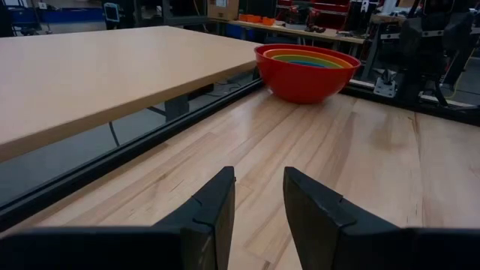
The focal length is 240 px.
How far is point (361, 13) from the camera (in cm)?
281.9
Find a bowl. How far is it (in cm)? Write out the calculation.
Position in the image: (302, 83)
Endpoints: (259, 71), (351, 78)
Size in the image = sqrt((351 - 259)^2 + (78 - 71)^2) = 92 px
Actual size: about 21.4 cm
Distance from the camera = focal length * actual size / size in the image = 240 * 21.4 / 92 = 55.8 cm
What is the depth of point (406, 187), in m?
0.36
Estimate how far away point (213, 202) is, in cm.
7.1
